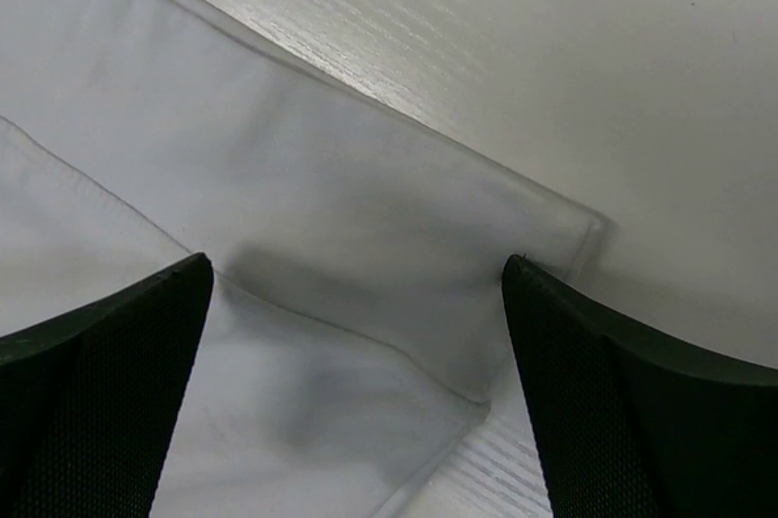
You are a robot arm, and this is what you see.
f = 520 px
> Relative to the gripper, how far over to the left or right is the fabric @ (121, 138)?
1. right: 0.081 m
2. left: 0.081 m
2
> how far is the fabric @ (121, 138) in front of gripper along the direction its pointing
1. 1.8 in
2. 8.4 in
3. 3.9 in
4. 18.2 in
1
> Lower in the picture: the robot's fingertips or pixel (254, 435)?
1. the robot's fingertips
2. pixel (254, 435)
2
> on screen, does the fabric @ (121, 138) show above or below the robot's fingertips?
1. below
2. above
2
